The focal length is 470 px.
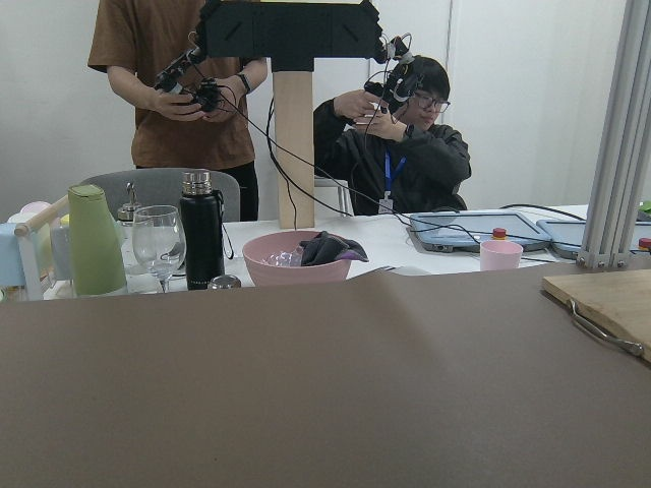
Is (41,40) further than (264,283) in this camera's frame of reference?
Yes

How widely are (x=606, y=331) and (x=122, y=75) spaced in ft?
4.55

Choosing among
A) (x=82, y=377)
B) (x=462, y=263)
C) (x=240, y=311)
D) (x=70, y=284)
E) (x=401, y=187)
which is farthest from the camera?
(x=401, y=187)

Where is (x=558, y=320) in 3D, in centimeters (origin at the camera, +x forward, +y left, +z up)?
(56.4, -27.8, -8.8)

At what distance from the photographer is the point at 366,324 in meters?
0.56

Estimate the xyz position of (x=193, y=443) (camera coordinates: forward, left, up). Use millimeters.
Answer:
(376, 105, -157)

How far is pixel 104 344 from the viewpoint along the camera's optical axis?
1.698 ft

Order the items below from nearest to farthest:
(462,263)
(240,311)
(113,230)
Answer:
(240,311) < (113,230) < (462,263)

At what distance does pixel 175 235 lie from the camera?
2.267 feet

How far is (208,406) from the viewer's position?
0.42 metres

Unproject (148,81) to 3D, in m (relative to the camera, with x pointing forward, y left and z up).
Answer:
(1.458, 0.549, 0.510)

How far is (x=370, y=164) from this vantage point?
1609 mm

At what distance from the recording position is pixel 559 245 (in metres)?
1.05

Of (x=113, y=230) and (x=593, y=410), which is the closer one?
(x=593, y=410)

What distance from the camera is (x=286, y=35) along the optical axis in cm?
110.6

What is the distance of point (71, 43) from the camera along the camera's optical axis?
7.065 feet

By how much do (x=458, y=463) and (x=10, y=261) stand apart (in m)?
0.70

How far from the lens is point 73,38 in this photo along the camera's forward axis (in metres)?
2.15

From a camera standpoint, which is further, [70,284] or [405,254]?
[405,254]

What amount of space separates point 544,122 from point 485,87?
428 mm

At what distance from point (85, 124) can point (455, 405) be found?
236.6 centimetres

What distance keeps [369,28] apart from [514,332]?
0.87 meters

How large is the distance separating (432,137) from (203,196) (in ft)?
2.76
